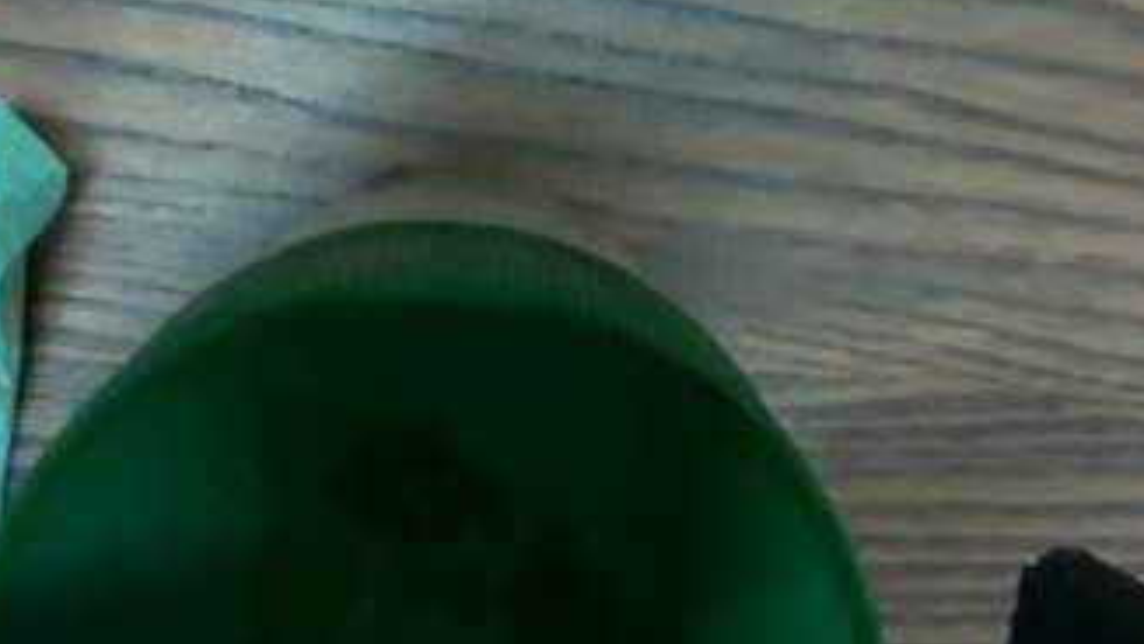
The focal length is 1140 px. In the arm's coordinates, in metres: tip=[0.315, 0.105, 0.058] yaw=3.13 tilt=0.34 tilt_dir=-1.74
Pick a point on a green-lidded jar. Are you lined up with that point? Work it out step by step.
Green-lidded jar: at (425, 572)
Spot straight below the gripper: (502, 604)
Offset right in the image ≈ -0.006 m
Offset up in the image ≈ 0.008 m
Image right, in the arm's axes = (cos(yaw), sin(yaw)) = (cos(3.13), sin(3.13)) = (-1.000, 0.012)
Image up, in the arm's axes = (-sin(yaw), cos(yaw)) = (-0.012, -1.000)
Move = offset right × image right + offset up × image up = -0.006 × (-1.000, 0.012) + 0.008 × (-0.012, -1.000) = (0.006, -0.008) m
Target = tip + move = (0.315, 0.105) + (0.006, -0.008) = (0.321, 0.097) m
Length of the move = √(0.006² + (-0.008)²) = 0.010 m
Lined up (within 0.02 m)? 0.010 < 0.02, so yes
